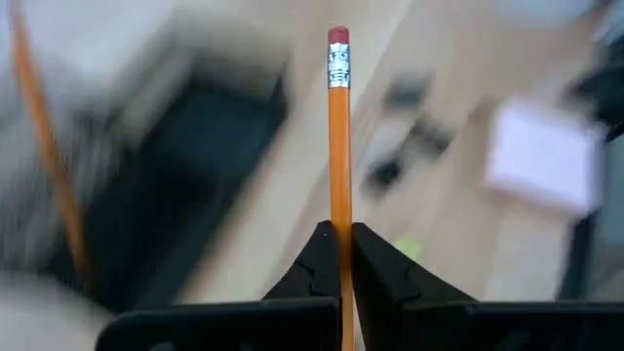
Prompt: Checking: how far is the spot at [217, 211] from the spot at [115, 137]?
[a] 0.04 m [b] 0.06 m [c] 0.12 m [d] 0.09 m
Response: [c] 0.12 m

Prompt: Which sits further from the lens, the spot at [362, 264] or the spot at [115, 137]?
[a] the spot at [115, 137] [b] the spot at [362, 264]
Response: [a] the spot at [115, 137]

Prompt: Need to know if the spot at [217, 211] is further from the camera than the spot at [523, 80].
[a] Yes [b] No
Response: [b] No

Prompt: What's the range from the camera to the spot at [470, 204]?
[a] 0.50 m [b] 0.11 m [c] 0.24 m [d] 0.06 m
Response: [c] 0.24 m

Prompt: Could you estimate how far the spot at [114, 278] is from the camera?
[a] 0.22 m [b] 0.96 m [c] 0.11 m [d] 0.46 m
Response: [a] 0.22 m

Prompt: Work out how far the spot at [362, 264] is from the spot at [470, 204].
[a] 0.19 m [b] 0.35 m
Response: [a] 0.19 m

